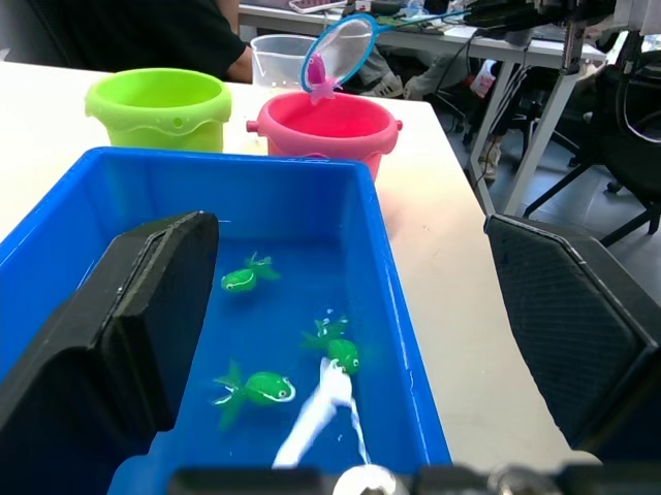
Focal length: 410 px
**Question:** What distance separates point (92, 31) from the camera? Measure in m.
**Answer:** 0.882 m

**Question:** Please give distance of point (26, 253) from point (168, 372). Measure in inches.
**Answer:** 7.3 in

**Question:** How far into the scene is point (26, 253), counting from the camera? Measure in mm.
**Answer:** 200 mm

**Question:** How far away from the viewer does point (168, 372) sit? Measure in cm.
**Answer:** 6.6 cm

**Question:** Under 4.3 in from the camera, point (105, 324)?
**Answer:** yes

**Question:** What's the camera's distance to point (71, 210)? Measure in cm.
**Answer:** 23.9 cm

